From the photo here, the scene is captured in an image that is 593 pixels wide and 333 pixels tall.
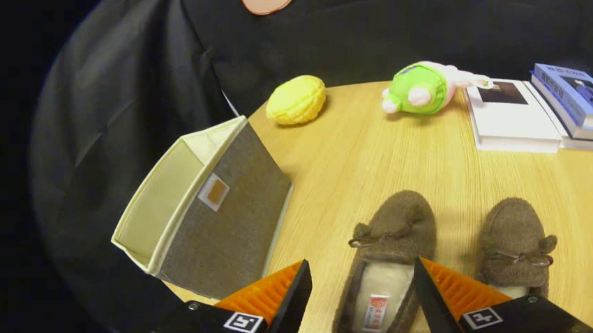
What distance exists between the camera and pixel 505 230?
0.431 ft

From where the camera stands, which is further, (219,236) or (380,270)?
(219,236)

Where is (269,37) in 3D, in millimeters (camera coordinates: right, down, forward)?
(-148, -582, 778)

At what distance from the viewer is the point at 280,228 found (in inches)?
14.37

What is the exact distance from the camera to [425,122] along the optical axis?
402 millimetres

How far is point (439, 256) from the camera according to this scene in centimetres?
20.9

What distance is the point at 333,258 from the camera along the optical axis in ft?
0.920

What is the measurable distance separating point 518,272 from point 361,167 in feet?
1.036

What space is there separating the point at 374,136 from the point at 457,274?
15.09 inches

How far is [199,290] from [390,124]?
47.5cm

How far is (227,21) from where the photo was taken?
785mm

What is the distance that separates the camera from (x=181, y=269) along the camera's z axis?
0.640ft

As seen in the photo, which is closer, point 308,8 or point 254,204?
point 254,204

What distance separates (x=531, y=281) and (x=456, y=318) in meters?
0.116

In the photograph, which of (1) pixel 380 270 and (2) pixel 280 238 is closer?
(1) pixel 380 270

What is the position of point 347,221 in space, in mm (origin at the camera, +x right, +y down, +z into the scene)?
(70, 92, 316)

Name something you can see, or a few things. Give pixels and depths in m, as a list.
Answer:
- white book [511,115]: 0.261 m
- yellow toy [296,99]: 0.547 m
- green toy [421,89]: 0.333 m
- table [362,147]: 0.432 m
- storage box [224,223]: 0.269 m

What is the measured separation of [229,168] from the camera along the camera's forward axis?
290 millimetres
